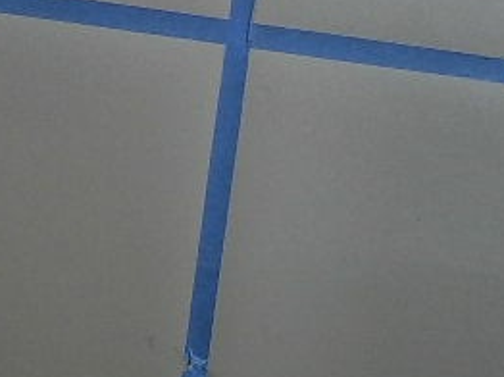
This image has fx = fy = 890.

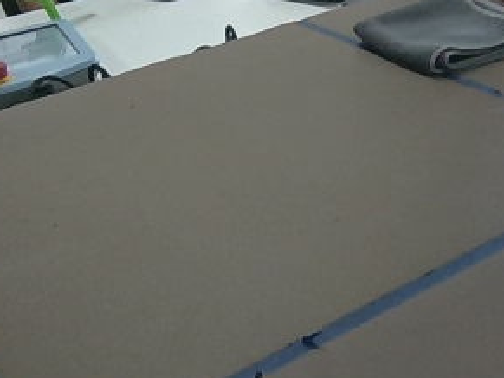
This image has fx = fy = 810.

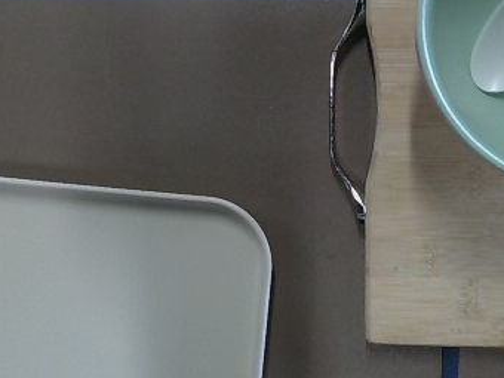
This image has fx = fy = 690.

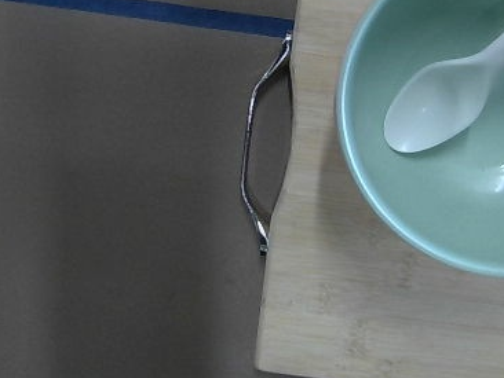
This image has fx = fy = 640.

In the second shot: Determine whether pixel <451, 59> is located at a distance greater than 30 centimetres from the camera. yes
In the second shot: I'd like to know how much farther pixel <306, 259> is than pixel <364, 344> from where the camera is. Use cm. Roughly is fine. 6
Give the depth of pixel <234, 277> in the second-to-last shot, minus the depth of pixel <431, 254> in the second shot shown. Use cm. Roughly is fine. -6
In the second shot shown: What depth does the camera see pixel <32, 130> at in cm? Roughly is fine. 62
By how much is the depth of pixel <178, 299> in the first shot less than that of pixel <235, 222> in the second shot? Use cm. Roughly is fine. 11
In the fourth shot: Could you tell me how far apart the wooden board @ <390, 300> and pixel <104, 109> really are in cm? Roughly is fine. 18
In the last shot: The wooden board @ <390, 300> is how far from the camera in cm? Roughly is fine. 33
